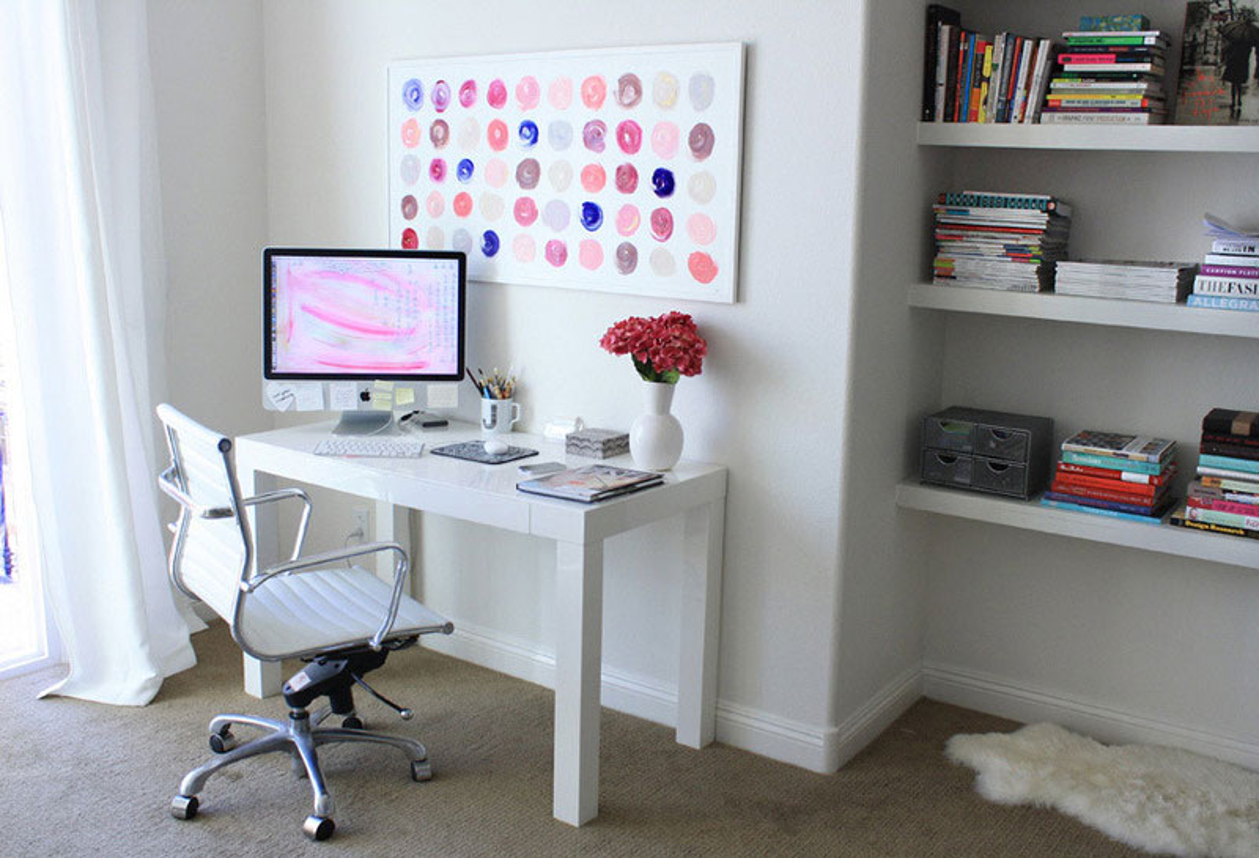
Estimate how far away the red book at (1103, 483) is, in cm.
290.2
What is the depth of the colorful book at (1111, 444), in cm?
294.5
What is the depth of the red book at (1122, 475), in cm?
291.4
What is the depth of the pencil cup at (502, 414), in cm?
336.9
